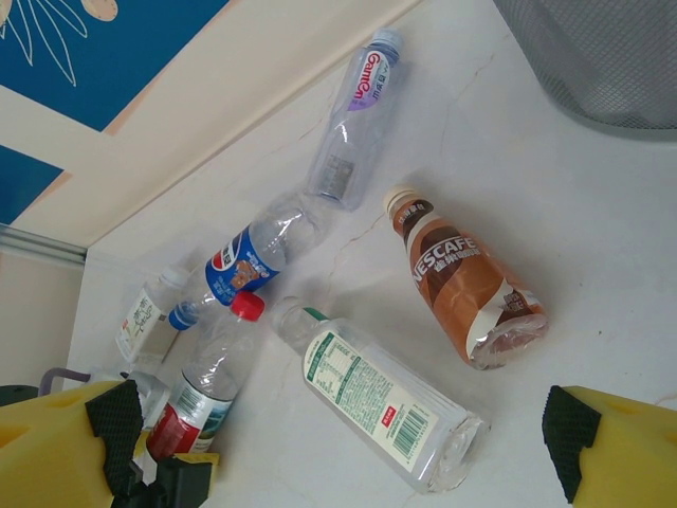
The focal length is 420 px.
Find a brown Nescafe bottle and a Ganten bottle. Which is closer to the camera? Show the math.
Brown Nescafe bottle: pixel (460, 280), depth ≈ 26.1 cm
Ganten bottle: pixel (354, 116), depth ≈ 38.3 cm
Compare the depths: 26.1 < 38.3
Closer to the camera: brown Nescafe bottle
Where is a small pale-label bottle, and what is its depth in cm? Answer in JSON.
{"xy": [143, 318], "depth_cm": 52.5}
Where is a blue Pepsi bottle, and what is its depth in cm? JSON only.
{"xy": [250, 259], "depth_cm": 42.0}
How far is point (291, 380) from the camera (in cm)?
40.5
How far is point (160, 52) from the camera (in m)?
0.492
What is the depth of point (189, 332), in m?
0.536
